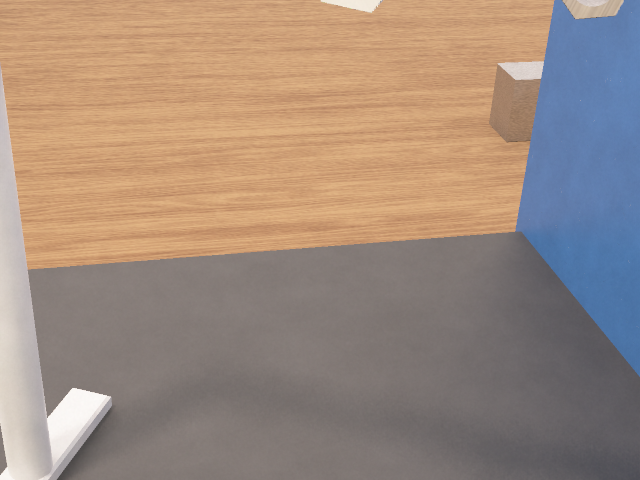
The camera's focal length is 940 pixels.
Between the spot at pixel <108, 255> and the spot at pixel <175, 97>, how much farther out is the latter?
0.98 m
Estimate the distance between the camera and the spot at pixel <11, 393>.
0.55 m
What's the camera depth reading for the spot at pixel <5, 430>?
0.57 m
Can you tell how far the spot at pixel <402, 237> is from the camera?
2.65 m
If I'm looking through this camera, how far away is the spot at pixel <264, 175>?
2.95 m
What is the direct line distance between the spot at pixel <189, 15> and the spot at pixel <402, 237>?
2.15 m
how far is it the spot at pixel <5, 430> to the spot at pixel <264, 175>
2.40 m
